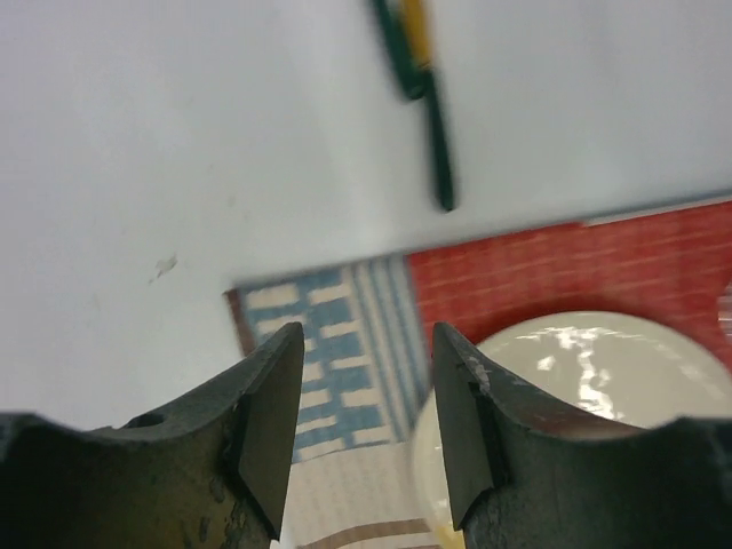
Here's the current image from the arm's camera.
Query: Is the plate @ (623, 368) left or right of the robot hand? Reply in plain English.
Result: Right!
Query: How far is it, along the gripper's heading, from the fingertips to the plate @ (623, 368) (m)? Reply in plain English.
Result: 0.045 m more.
